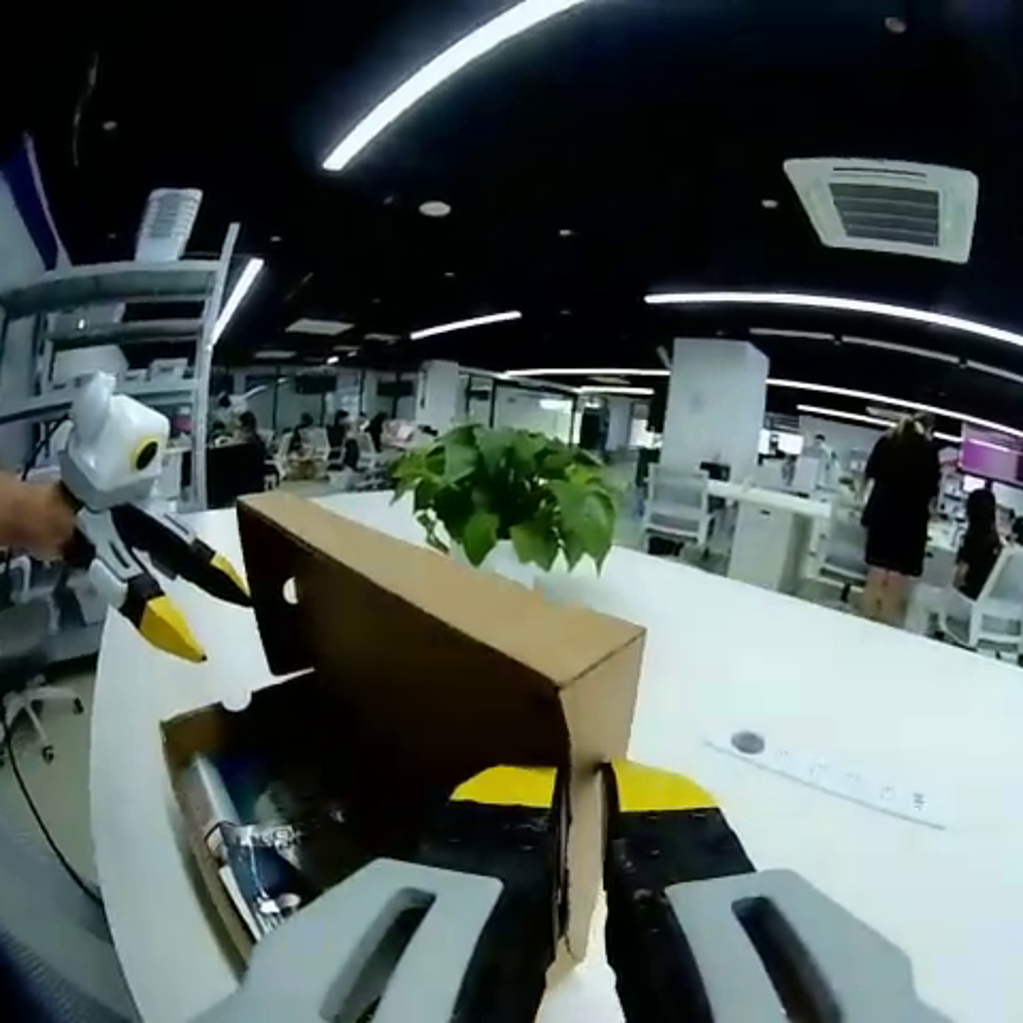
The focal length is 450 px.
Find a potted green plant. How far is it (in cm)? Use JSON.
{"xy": [491, 489], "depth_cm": 61.8}
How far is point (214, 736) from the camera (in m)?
0.247
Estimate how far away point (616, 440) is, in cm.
550.5
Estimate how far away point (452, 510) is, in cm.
62.7
